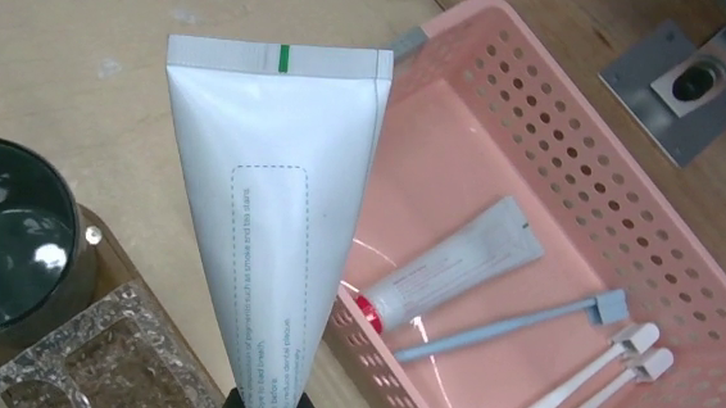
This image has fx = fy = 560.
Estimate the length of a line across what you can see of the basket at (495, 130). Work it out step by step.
True size ≈ 22.3 cm
Opposite edges: (365, 394), (644, 173)
Size in the image = √((644 - 365)² + (394 - 173)²) = 356 px
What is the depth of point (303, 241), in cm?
11.3
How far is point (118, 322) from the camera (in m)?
0.247
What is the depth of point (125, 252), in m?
0.342
